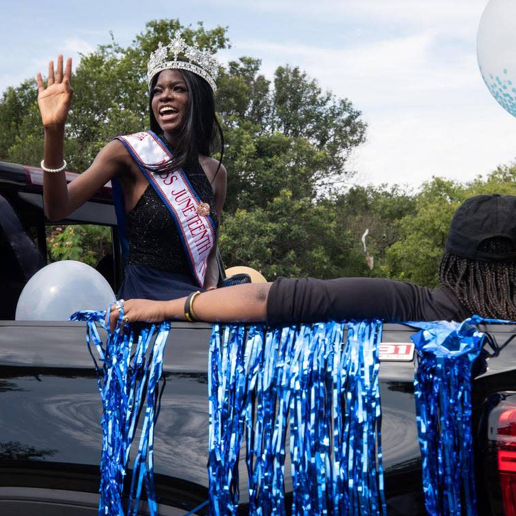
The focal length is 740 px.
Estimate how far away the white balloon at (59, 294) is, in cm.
247.5
